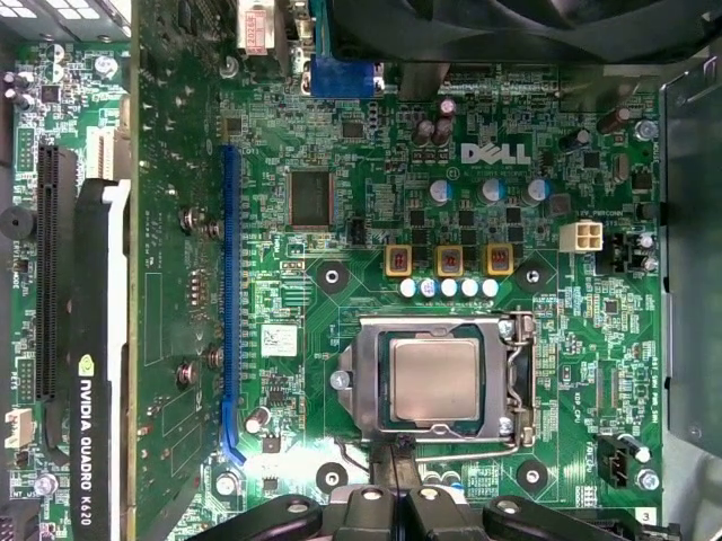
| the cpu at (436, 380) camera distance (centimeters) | 16.1 |
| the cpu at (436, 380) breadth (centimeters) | 3.1 |
